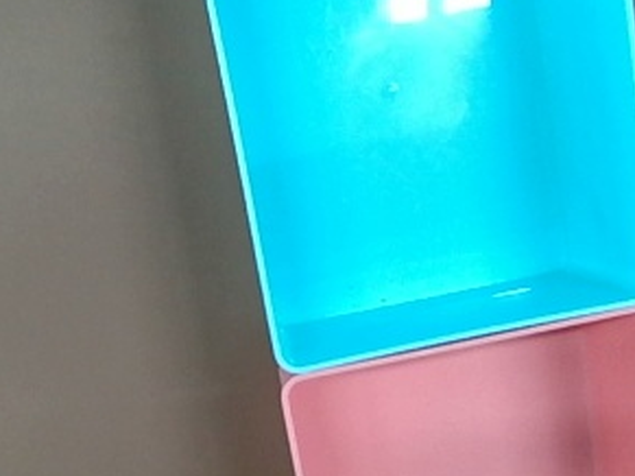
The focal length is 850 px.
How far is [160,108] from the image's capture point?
0.590 metres

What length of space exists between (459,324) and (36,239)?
0.294 meters

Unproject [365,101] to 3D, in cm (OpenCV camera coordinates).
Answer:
(3.1, -9.4, 61.8)

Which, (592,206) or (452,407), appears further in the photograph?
(452,407)

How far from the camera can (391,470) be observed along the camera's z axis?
639 millimetres

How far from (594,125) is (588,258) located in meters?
0.092

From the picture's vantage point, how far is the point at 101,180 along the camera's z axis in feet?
1.922

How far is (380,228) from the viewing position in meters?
0.626

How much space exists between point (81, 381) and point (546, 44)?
1.317ft

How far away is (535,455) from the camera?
0.657 metres

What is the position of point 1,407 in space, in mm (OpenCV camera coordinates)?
(-231, 123, 584)

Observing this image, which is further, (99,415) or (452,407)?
(452,407)

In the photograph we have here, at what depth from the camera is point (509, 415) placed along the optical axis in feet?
2.136

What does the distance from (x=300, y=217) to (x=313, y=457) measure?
179mm

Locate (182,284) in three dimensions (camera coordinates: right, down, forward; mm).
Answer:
(-98, 34, 601)

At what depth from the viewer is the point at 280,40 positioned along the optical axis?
0.604 meters

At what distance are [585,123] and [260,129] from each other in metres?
0.214

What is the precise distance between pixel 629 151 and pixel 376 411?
242 mm

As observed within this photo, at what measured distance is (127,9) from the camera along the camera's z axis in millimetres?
582

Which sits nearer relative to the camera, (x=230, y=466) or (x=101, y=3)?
(x=101, y=3)

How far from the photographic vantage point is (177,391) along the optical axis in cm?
60.5
